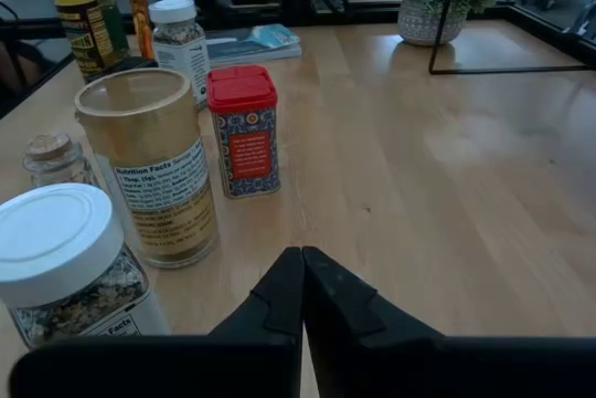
How much jaw opening does the gold-lidded jar at (136, 114) require? Answer: About 53 millimetres
Estimate depth: the white-lidded jar at (48, 253). Answer: About 104 millimetres
Say the depth of the gold-lidded jar at (136, 114). Answer: About 163 millimetres
